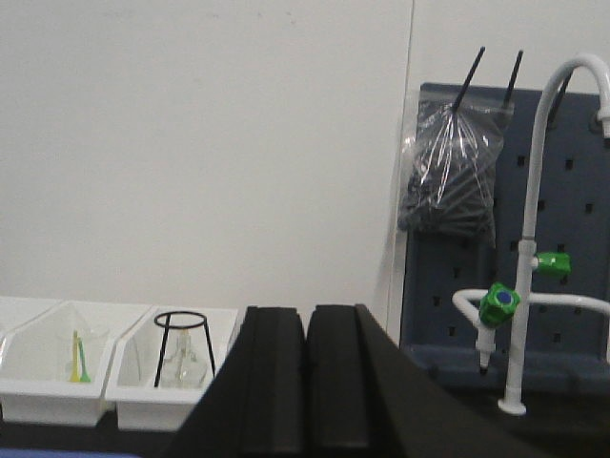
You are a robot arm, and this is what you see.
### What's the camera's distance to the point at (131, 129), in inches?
Around 36 inches.

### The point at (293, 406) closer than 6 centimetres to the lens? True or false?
False.

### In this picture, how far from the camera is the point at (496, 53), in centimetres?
Around 90 centimetres.

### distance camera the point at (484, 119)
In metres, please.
Around 0.87 metres.

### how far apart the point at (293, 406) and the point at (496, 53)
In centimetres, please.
Around 95 centimetres.

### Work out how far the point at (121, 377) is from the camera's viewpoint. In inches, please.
Around 26 inches.

